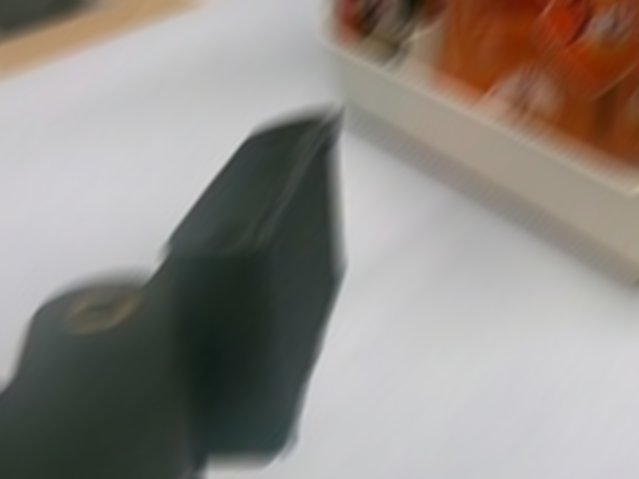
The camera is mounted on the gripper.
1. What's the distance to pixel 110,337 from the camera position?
Maybe 7.4cm.
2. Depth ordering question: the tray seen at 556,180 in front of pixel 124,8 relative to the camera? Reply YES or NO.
YES
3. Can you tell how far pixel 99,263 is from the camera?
Approximately 32.5cm.
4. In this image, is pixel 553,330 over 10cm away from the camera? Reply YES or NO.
YES
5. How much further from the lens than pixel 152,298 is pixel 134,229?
Roughly 26.0cm.
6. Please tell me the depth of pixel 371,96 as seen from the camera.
Approximately 35.9cm.
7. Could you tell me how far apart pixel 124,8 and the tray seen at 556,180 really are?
34.1cm
